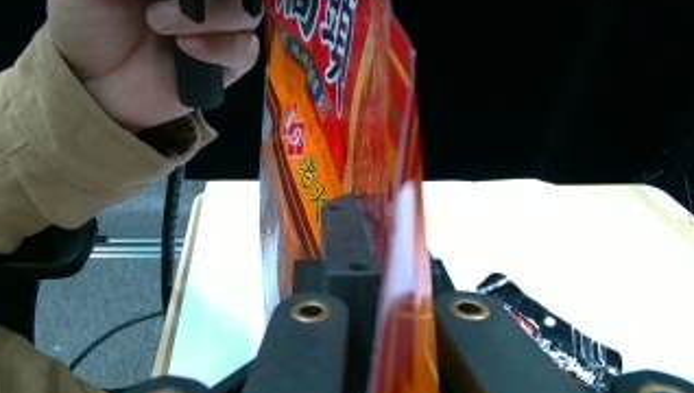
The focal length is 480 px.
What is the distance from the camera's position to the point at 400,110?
80mm

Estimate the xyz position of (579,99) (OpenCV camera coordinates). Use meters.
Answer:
(0.655, -0.275, 1.373)

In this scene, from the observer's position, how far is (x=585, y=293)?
0.438 m

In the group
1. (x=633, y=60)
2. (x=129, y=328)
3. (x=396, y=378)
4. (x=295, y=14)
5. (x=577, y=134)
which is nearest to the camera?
(x=396, y=378)

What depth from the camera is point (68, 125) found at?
25.3 cm

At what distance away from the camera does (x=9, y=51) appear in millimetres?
1030

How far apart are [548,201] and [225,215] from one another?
1.190 feet

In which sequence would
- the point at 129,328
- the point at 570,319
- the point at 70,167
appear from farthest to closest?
the point at 129,328 → the point at 570,319 → the point at 70,167

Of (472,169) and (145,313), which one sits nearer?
(145,313)

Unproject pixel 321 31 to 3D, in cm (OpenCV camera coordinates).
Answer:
(-0.8, -4.9, 13.9)

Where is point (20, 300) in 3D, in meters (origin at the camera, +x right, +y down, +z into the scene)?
(-0.303, 0.096, 0.422)

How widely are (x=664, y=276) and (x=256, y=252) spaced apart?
1.277 ft

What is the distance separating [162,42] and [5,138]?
0.444 ft

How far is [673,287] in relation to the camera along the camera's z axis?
456mm

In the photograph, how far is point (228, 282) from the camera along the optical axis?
0.407 meters

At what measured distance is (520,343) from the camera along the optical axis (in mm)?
64

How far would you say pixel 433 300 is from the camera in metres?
0.074

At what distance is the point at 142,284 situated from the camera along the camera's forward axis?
1243mm

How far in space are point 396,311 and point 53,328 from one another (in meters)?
1.295

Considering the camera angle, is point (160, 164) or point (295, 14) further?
point (160, 164)

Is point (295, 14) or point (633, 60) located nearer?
point (295, 14)

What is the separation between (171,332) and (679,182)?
1.517m

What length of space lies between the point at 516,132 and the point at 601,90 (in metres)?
0.249
